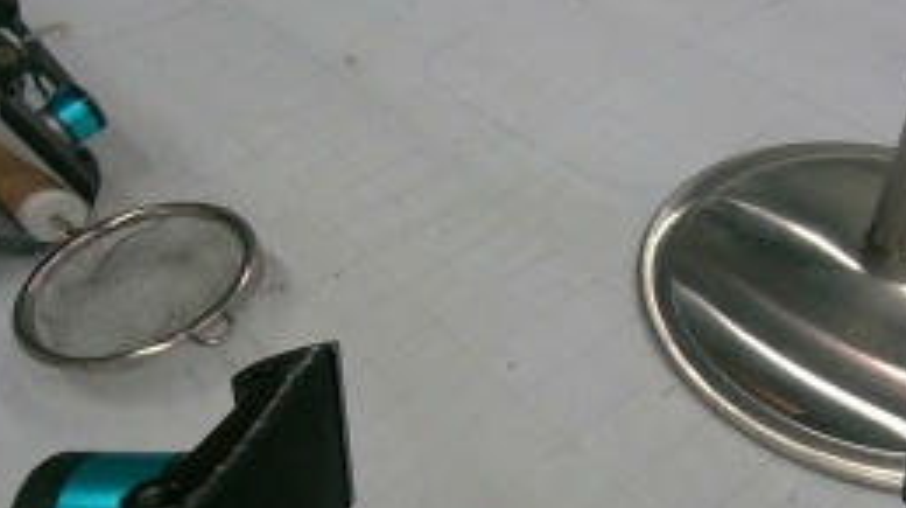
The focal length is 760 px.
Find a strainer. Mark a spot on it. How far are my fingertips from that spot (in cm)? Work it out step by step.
Where the fingertips would meet: pixel (608, 400), depth ≈ 11.2 cm
Strainer: pixel (138, 282), depth ≈ 24.5 cm
Forward = object depth - fingertip depth = 24.5 - 11.2 = 13.3 cm
Right of the fingertips ≈ -14.1 cm
Down from the fingertips ≈ -3.0 cm
Straight-line distance = √(forward² + right² + down²) = √(13.3² + (-14.1)² + (-3.0)²) = 19.6 cm
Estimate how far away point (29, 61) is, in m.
0.247
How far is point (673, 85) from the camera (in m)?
0.315
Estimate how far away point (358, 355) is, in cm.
22.2
